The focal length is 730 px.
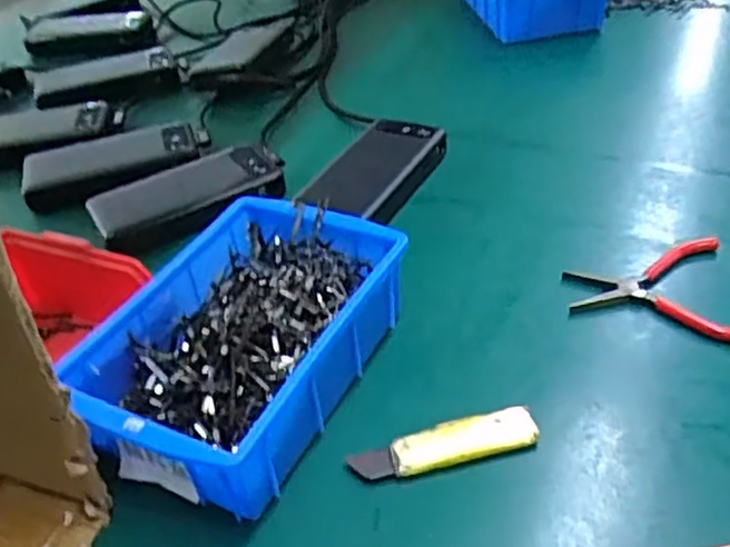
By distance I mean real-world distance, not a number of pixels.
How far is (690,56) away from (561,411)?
0.77 metres

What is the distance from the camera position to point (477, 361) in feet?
1.52

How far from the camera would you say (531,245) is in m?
0.56

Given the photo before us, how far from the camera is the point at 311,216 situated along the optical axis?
0.50 metres

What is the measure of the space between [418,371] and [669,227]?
247 mm

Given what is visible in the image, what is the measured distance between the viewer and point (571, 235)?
22.22 inches

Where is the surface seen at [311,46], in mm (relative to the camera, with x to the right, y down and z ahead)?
(-70, -293, 937)

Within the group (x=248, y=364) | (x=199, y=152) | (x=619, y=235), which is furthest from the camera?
(x=199, y=152)

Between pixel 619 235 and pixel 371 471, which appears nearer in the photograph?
pixel 371 471

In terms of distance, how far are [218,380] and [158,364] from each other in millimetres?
46

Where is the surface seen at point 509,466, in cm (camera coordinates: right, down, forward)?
(8.0, 10.7, 40.4)

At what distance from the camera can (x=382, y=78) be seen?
0.96m

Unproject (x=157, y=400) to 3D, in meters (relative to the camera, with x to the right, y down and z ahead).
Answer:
(-0.122, 0.075, 0.427)

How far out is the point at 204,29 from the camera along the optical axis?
3.360 feet

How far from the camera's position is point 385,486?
0.40 meters

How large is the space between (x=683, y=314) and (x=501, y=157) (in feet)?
0.78

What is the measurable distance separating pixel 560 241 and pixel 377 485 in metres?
0.25

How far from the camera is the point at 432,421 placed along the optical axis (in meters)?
0.43

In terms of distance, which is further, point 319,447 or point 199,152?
point 199,152

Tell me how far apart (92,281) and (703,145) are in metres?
0.52

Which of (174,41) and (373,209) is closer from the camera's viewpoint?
(373,209)

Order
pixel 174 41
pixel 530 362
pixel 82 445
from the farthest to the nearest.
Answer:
pixel 174 41, pixel 530 362, pixel 82 445

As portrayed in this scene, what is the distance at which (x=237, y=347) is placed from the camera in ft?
1.38
